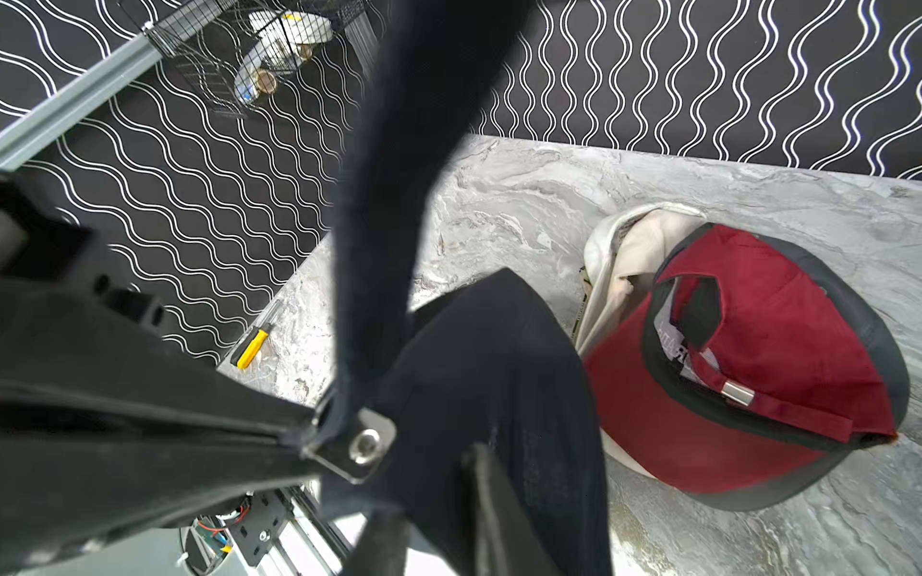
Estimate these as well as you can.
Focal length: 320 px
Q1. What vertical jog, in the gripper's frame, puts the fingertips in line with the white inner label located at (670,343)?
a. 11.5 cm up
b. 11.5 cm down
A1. b.

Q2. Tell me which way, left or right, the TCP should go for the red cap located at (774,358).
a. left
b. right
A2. b.

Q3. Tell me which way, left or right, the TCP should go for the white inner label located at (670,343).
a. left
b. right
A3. b.

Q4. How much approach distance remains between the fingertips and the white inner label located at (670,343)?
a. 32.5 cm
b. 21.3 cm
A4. b.

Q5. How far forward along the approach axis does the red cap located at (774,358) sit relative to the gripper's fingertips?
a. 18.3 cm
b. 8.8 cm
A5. a.

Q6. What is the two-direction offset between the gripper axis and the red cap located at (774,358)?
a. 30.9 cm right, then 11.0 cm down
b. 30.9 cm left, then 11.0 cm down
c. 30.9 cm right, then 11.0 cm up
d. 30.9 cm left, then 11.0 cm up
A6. a.

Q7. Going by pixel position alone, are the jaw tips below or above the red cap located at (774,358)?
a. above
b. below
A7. b.

